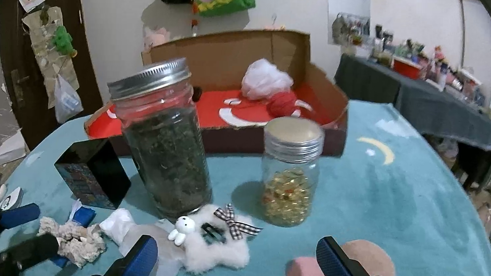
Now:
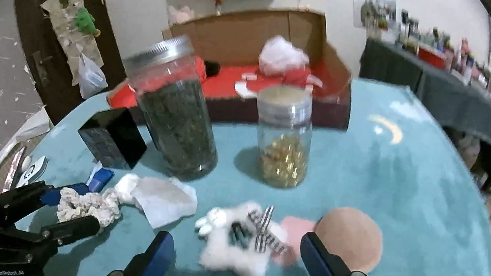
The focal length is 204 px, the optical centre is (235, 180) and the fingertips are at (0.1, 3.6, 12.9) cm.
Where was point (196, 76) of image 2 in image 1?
[193, 107]
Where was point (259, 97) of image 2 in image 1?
[266, 130]
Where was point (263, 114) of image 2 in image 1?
[270, 149]
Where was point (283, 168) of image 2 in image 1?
[290, 206]
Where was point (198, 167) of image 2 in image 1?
[194, 209]
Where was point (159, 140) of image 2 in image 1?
[149, 179]
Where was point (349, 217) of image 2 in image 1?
[360, 248]
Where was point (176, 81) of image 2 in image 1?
[170, 112]
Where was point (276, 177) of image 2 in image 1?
[282, 216]
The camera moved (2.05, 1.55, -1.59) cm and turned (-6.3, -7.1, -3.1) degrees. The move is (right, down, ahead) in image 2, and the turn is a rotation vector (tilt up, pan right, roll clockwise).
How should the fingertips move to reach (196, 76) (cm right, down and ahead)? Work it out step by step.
Match in image 1: (193, 107)
Lens distortion: too large to triangulate
Estimated depth ≈ 14.4 cm
Right of the camera ≈ -3.1 cm
Down from the camera ≈ -8.2 cm
Offset = (right, down, depth) − fingertips = (-3.1, -8.2, 14.4) − (0.1, 3.6, 12.9) = (-3.2, -11.8, 1.5) cm
Would closing now pinch that exact spot? no
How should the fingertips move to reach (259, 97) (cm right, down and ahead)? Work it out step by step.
Match in image 1: (266, 130)
Lens distortion: small
With the camera's turn undone = (266, 130) rotated by (6.3, 7.1, 3.1) degrees = (298, 106)
Parallax in x = 298 − 259 = 39 px
Pixels from centre = 298 − 235 = 63 px
Depth = (focal length × move right − pixels from centre × move ahead) / parallax = (204 × 2.05 − 63 × (-1.59)) / 39 = (418.2 − (-100.17)) / 39 = 518.37 / 39 = 13.3 cm
Right of the camera ≈ 1.7 cm
Down from the camera ≈ -5.8 cm
Offset = (right, down, depth) − fingertips = (1.7, -5.8, 13.3) − (0.1, 3.6, 12.9) = (1.6, -9.4, 0.4) cm
Would closing now pinch that exact spot? no
